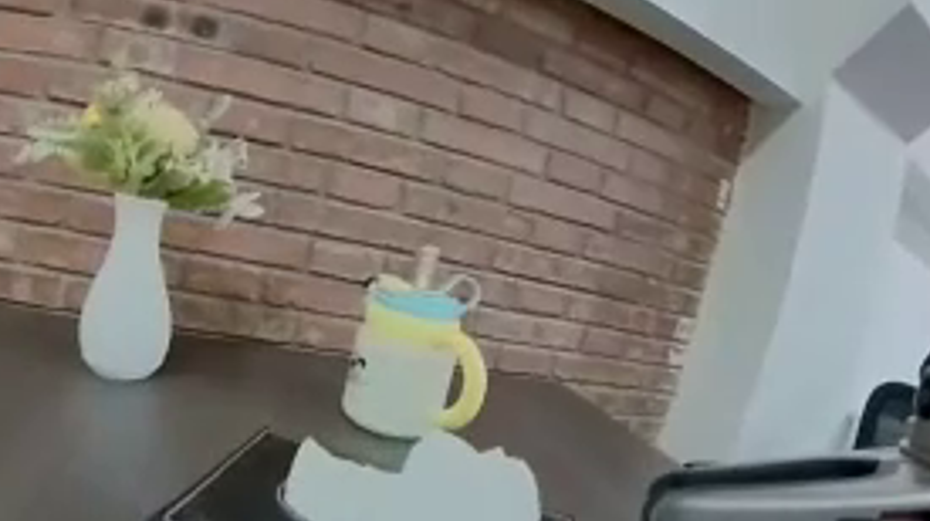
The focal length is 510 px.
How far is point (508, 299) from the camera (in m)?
0.90
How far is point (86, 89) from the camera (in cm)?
61.1
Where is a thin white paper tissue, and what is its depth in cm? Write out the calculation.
Position in the image: (454, 502)
Opposite edges: (290, 476), (537, 517)
Apparent span = √((537 − 290)² + (517 − 476)²) = 250 px
Physical span ≈ 12.7 cm
Depth = focal length × physical span ÷ apparent span = 510 × 12.7 ÷ 250 = 25.9 cm
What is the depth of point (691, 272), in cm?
103.9
